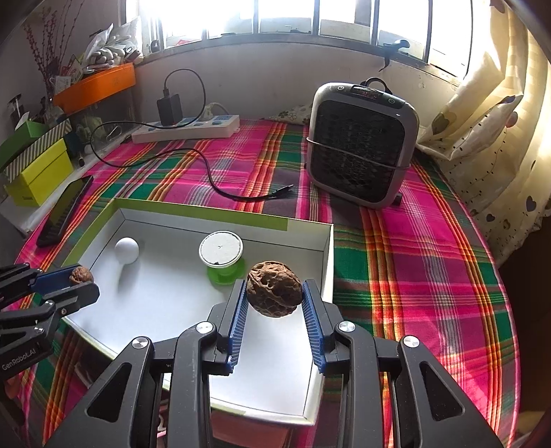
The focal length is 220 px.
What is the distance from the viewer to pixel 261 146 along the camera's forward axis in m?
0.357

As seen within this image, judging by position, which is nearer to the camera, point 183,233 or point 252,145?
point 183,233

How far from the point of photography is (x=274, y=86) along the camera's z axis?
17.43 inches

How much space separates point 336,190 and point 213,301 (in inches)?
7.01

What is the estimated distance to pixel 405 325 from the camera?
143 mm

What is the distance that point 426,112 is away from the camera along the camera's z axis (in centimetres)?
38.8

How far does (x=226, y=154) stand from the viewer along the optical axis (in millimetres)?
330

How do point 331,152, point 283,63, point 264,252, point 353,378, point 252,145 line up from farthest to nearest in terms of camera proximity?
point 283,63
point 252,145
point 331,152
point 264,252
point 353,378

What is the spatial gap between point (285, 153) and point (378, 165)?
0.178 meters

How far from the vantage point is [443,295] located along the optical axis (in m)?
0.158

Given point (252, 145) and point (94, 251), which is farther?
point (252, 145)

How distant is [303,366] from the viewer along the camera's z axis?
124 mm

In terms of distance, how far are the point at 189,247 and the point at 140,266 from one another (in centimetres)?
5.4

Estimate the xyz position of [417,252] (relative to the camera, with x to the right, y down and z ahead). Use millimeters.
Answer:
(154, 30, 197)

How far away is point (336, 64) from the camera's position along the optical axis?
1.250ft

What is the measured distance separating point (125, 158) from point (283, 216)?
0.366 meters

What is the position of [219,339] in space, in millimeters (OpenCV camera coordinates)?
(-21, 43, 71)

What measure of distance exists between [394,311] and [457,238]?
0.163 metres

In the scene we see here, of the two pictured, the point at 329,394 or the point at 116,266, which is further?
the point at 116,266

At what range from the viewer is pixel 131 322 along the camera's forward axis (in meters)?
0.138

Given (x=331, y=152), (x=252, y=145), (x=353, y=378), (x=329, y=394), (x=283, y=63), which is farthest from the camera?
(x=283, y=63)

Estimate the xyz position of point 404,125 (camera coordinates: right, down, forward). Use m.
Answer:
(0.120, -0.092, 0.161)

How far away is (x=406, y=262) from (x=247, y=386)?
18.3 cm
